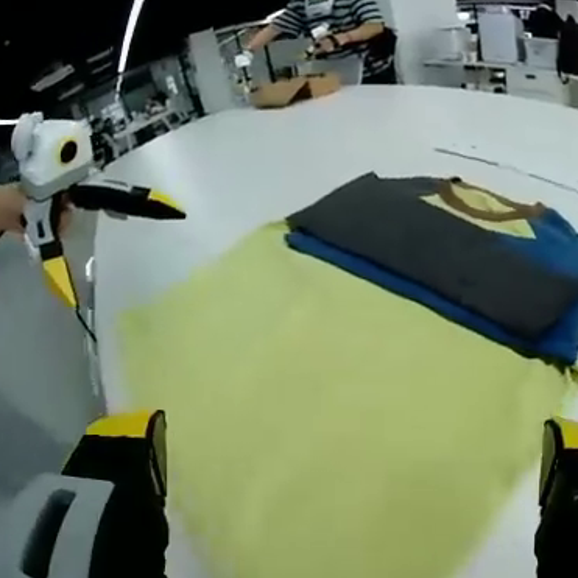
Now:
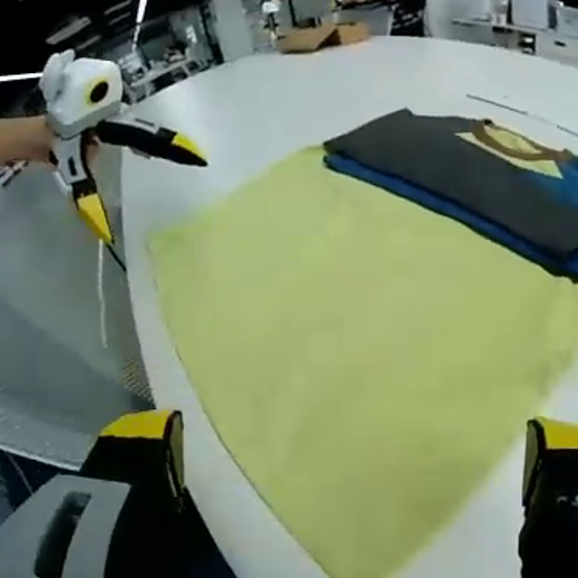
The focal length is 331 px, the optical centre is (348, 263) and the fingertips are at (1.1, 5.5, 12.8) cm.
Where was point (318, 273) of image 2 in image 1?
[278, 368]
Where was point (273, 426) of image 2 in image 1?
[243, 516]
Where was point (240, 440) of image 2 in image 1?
[216, 524]
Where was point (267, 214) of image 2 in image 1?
[228, 299]
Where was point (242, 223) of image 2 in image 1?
[204, 309]
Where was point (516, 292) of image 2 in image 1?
[482, 383]
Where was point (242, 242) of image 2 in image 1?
[204, 331]
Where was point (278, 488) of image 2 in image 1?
[257, 565]
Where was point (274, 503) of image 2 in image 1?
out of view
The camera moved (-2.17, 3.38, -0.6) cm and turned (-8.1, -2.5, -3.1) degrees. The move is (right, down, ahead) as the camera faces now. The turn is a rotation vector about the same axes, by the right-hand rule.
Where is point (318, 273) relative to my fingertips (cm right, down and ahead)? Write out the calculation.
Same point in image 1: (278, 368)
Lens distortion: too large to triangulate
Estimated depth ≈ 24.2 cm
Right of the camera = (x - centre x) * depth / focal length = (318 - 348) * 24.2 / 331 = -2.2 cm
Down from the camera = (y - centre y) * depth / focal length = (273 - 263) * 24.2 / 331 = 0.7 cm
Offset = (right, down, depth) - fingertips = (-2.2, 0.7, 24.2) - (1.1, 5.5, 12.8) = (-3.3, -4.8, 11.4) cm
Would the fingertips close on that exact spot? no
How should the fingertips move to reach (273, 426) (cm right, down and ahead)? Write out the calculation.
Same point in image 1: (243, 516)
Lens distortion: too large to triangulate
Estimated depth ≈ 16.7 cm
Right of the camera ≈ -4.2 cm
Down from the camera ≈ 9.2 cm
Offset = (right, down, depth) - fingertips = (-4.2, 9.2, 16.7) - (1.1, 5.5, 12.8) = (-5.3, 3.7, 3.9) cm
Would the fingertips close on that exact spot? no
